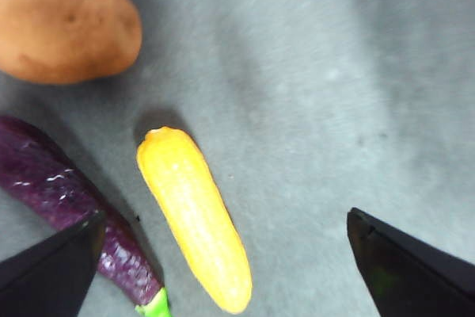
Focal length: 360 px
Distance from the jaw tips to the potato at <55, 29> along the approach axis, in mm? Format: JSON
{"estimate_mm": 100}
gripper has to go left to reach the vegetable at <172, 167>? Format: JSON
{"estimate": true}
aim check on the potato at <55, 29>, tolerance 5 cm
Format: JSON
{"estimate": false}
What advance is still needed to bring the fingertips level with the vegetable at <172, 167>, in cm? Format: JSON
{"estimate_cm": 9.4}
